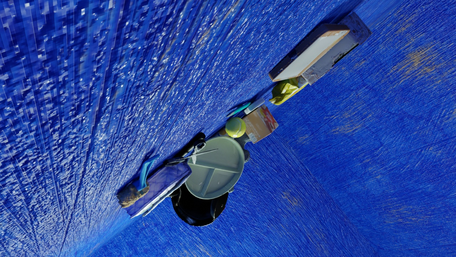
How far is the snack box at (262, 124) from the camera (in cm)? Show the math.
Edges: (245, 133), (272, 115)
Physical span parallel to the image plane ≈ 10.8 cm
Apparent span = √((272 - 245)² + (133 - 115)²) = 32 px
Focal length ≈ 330 px
Depth = focal length × physical span / apparent span = 330 × 10.8 / 32 = 111.4 cm
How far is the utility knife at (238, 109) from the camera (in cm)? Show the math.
Edges: (226, 116), (251, 102)
Physical span parallel to the image plane ≈ 7.9 cm
Apparent span = √((251 - 226)² + (116 - 102)²) = 29 px
Depth = focal length × physical span / apparent span = 330 × 7.9 / 29 = 89.9 cm
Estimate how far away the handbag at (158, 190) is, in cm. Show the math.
Edges: (127, 214), (186, 163)
Physical span parallel to the image plane ≈ 21.9 cm
Apparent span = √((186 - 127)² + (214 - 163)²) = 78 px
Depth = focal length × physical span / apparent span = 330 × 21.9 / 78 = 92.7 cm
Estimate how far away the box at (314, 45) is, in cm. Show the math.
Edges: (272, 81), (355, 13)
Physical span parallel to the image plane ≈ 26.3 cm
Apparent span = √((355 - 272)² + (81 - 13)²) = 107 px
Depth = focal length × physical span / apparent span = 330 × 26.3 / 107 = 81.1 cm
